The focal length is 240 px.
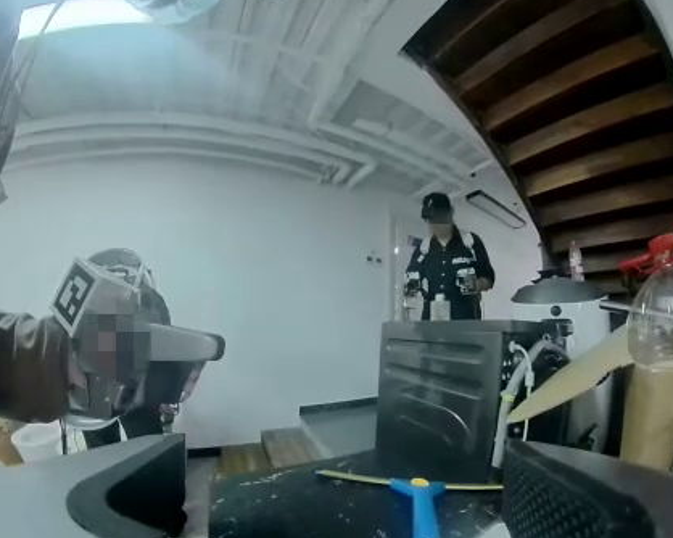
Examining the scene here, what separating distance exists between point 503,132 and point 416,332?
1557mm

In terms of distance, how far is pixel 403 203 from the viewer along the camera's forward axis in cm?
285.4

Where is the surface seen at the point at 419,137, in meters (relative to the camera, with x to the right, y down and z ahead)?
(0.787, -1.291, 2.249)

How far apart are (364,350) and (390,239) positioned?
1.227m

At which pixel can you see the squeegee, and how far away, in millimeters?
[421, 504], 214 millimeters

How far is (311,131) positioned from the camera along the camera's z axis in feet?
6.472

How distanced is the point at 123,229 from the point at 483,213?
4.130m

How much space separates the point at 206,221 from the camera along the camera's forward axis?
1.876 m

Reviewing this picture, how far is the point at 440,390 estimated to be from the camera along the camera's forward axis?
24.57 inches

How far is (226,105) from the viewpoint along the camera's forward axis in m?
1.821

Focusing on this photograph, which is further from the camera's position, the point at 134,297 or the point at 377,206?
the point at 377,206

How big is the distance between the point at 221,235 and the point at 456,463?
205.8cm

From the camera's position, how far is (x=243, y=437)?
1.593 meters

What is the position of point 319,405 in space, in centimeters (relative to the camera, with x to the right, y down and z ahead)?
(-15.2, 121.4, 194.7)

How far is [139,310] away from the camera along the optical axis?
22.0cm

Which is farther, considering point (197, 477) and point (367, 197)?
point (367, 197)

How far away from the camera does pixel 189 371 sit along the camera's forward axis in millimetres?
212

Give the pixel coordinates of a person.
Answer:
(446, 266)

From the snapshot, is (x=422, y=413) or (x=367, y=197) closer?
(x=422, y=413)
